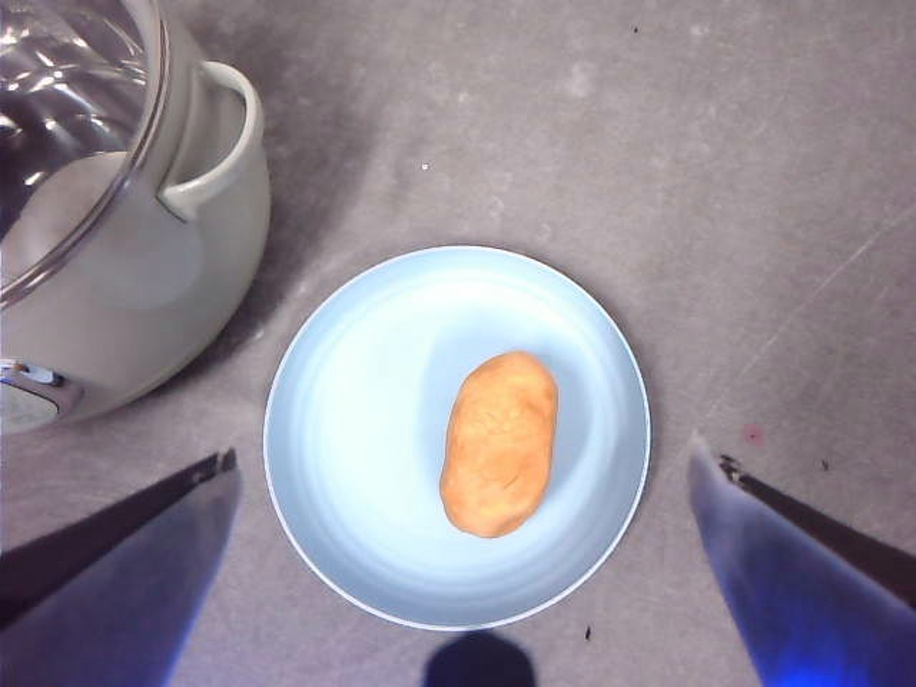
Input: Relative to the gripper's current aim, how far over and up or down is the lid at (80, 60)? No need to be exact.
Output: Just 22 centimetres left and 9 centimetres up.
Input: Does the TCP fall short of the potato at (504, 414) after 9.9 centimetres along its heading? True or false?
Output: true
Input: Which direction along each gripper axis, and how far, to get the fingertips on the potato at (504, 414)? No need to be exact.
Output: It's 2 centimetres right, 7 centimetres down and 16 centimetres forward in the gripper's frame.
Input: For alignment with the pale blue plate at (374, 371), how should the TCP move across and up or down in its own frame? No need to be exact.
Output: You'd move 5 centimetres left and 8 centimetres down.
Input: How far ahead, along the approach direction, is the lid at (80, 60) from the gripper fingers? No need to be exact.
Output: That'd be 30 centimetres.
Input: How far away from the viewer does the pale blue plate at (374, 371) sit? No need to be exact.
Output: It's 37 centimetres away.
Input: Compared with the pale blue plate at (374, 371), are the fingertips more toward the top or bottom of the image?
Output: The fingertips are nearer the bottom of the image than the pale blue plate at (374, 371).
